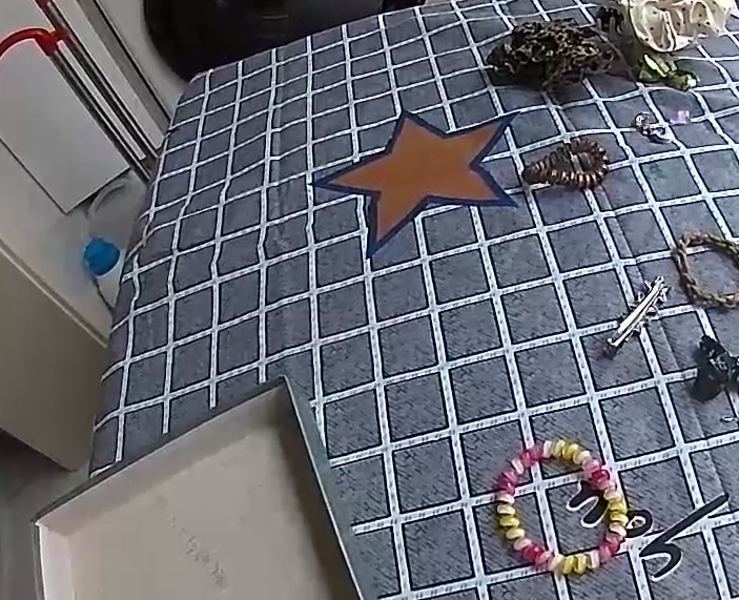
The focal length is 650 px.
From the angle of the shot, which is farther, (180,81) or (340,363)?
(180,81)

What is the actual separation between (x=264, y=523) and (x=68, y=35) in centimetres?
77.1

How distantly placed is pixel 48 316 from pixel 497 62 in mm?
775

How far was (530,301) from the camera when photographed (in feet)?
1.29

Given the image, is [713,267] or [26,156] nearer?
[713,267]

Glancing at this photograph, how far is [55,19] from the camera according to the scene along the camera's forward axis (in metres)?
0.77

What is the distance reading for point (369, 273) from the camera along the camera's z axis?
1.468ft

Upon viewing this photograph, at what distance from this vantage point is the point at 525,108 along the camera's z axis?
0.50 metres

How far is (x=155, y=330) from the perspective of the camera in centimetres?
49.1

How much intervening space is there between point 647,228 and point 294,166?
0.29 m

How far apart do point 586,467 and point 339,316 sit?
0.19 m

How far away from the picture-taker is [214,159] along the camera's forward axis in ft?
1.98

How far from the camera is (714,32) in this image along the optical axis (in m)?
0.45

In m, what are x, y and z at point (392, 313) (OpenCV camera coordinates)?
(0.015, 0.009, 0.420)

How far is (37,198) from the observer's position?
107.3 cm

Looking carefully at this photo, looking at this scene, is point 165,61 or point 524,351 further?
point 165,61

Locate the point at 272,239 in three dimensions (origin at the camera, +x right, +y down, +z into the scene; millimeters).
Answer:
(-75, -49, 498)

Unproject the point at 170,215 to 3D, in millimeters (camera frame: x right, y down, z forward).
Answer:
(-179, -81, 565)

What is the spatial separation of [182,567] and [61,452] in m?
0.93

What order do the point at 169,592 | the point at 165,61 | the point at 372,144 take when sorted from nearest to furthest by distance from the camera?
1. the point at 169,592
2. the point at 372,144
3. the point at 165,61

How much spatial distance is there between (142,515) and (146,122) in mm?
907

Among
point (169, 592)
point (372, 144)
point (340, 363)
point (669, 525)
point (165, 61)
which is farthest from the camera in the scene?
point (165, 61)

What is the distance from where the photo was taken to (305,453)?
1.232ft
